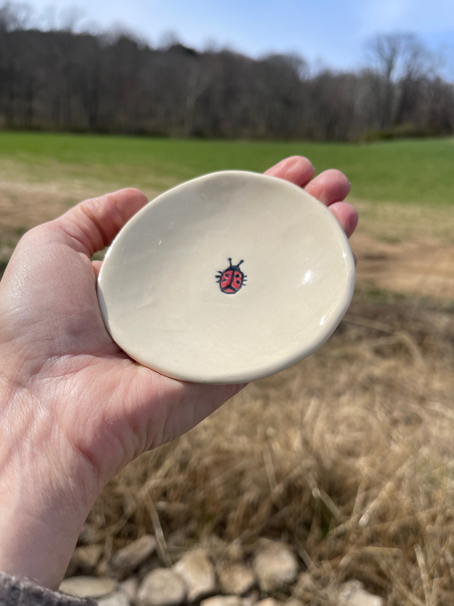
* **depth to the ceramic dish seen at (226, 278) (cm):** 23.7
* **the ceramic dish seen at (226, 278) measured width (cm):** 10.2
